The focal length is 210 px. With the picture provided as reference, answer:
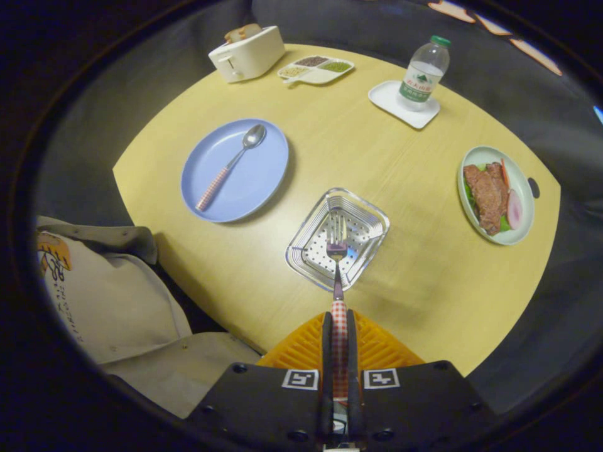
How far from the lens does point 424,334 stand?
0.801ft

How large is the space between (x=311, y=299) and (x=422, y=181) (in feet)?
0.917

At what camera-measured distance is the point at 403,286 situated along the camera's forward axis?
0.267 m

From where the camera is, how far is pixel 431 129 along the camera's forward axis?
0.291 meters

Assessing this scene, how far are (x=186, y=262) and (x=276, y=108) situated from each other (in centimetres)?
38.9

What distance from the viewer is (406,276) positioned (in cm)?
26.8

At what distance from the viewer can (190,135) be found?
0.402 m

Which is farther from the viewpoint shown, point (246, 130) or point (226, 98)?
point (226, 98)

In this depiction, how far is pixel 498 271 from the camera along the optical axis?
22.7 cm

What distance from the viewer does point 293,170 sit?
32.8 cm

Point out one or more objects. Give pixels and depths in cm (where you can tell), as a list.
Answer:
- wire cutlery holder [313,248]
- table [426,276]: 26.2 cm
- spoon [231,165]: 34.7 cm
- fork [337,255]
- blue plate [262,182]: 32.7 cm

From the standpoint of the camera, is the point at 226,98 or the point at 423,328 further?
the point at 226,98

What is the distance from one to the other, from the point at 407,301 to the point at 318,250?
165 mm

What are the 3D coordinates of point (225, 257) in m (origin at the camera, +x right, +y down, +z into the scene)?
(-0.133, 0.059, 0.335)

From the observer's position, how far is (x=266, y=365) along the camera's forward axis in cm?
7.5

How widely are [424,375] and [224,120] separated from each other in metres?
0.528

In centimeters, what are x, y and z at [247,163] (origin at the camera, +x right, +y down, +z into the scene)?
(-9.8, -12.5, 34.0)
